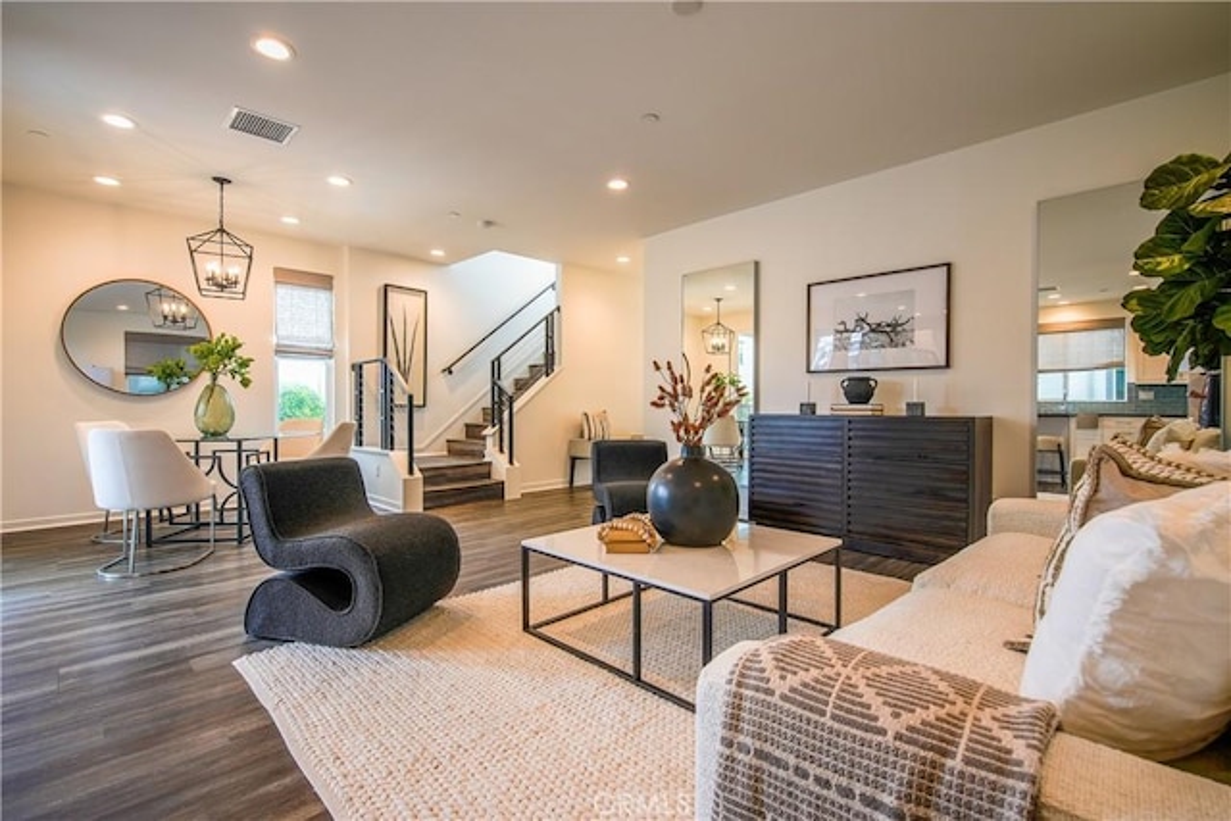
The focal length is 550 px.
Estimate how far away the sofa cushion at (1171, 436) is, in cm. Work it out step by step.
Opposite edges: (1149, 439), (1195, 434)
Actual size: about 20.0 cm
Size in the image = sqrt((1195 - 1149)^2 + (439 - 434)^2) = 46 px
Distance from the camera = focal length * actual size / size in the image = 550 * 20.0 / 46 = 239.1 cm
